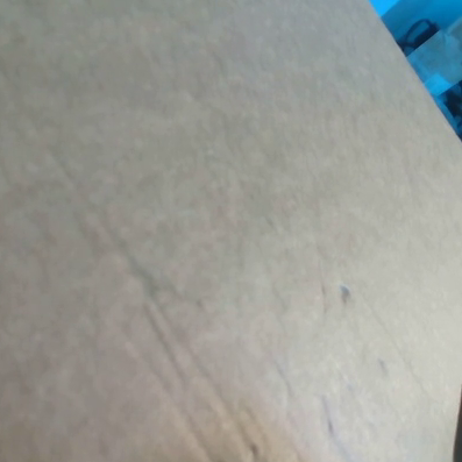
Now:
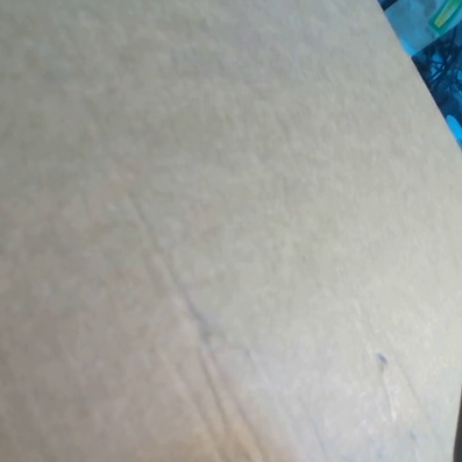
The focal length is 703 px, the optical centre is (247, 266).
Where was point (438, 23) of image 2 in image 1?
out of view
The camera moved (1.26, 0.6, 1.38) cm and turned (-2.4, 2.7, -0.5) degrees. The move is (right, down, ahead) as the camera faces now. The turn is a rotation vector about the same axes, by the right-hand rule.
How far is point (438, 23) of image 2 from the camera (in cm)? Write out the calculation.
In image 1: out of view, so can't triangulate
Estimated depth ≈ 137.4 cm
